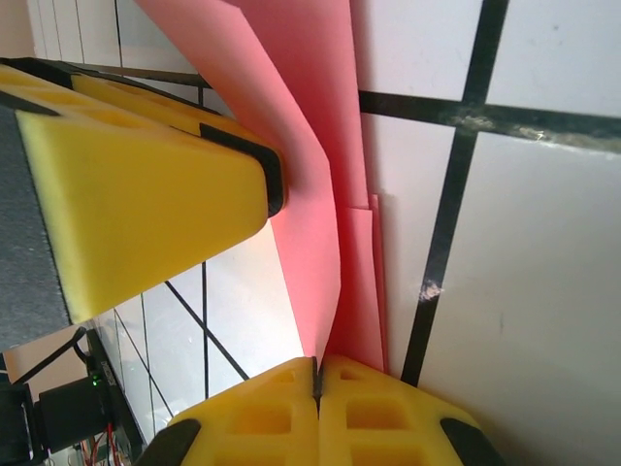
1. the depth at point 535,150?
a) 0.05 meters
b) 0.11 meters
a)
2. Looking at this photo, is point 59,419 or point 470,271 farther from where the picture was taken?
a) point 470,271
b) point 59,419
b)
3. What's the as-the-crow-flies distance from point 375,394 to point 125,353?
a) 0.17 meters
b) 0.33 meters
b)
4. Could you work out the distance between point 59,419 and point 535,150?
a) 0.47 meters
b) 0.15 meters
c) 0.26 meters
a)
